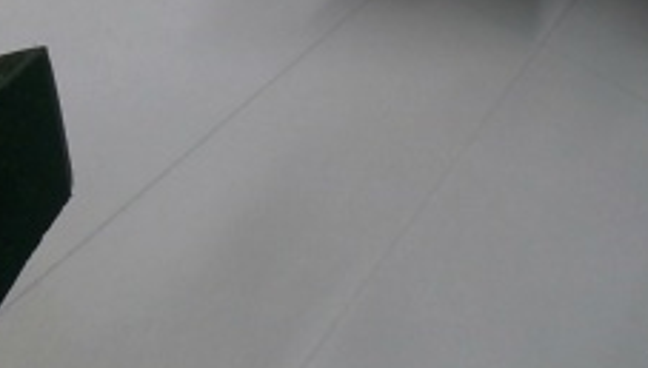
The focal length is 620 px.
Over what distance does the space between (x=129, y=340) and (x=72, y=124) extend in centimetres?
10.0

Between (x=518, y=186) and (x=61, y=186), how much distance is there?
0.751ft

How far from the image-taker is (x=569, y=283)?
0.26 m

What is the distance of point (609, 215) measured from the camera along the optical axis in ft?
0.91

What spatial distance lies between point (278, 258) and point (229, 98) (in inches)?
3.31

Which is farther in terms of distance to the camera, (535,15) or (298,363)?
(535,15)

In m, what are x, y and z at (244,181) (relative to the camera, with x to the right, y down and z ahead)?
(-0.033, -0.002, 0.261)

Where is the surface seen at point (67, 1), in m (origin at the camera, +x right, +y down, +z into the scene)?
(-0.130, -0.092, 0.306)

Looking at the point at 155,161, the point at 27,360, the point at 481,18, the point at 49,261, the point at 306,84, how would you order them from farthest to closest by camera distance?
1. the point at 481,18
2. the point at 306,84
3. the point at 155,161
4. the point at 49,261
5. the point at 27,360

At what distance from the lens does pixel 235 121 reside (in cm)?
27.8

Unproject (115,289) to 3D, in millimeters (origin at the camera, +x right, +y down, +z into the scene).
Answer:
(-74, 37, 227)

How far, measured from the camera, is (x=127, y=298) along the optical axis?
0.740 feet

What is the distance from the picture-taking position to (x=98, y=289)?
226mm

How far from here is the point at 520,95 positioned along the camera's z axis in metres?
0.31

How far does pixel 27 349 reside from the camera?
0.21 meters

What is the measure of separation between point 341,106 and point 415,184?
52mm

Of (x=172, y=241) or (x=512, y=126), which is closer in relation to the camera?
(x=172, y=241)

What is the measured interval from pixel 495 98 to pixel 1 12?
247 mm

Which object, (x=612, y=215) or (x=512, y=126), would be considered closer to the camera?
(x=612, y=215)

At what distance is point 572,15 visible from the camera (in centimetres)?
36.0

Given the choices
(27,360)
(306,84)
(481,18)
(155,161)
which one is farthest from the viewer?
(481,18)

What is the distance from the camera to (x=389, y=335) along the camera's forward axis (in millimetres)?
232

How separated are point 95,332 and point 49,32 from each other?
0.502 ft
